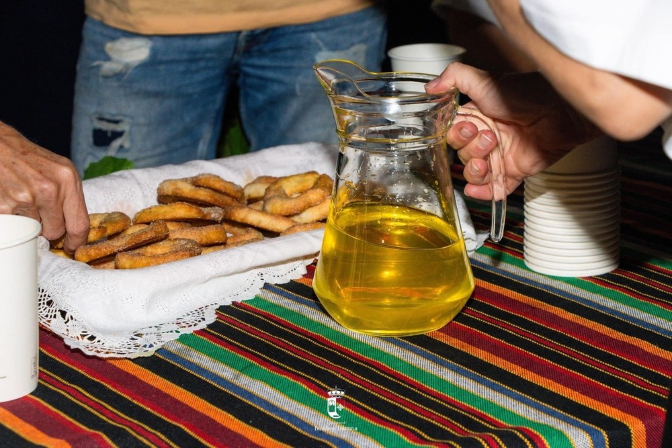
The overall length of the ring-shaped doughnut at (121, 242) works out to 3in.
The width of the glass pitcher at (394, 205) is 5in.
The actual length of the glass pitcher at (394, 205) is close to 8in.
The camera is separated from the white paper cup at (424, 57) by 52in.
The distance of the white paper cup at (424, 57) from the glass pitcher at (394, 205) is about 18in.
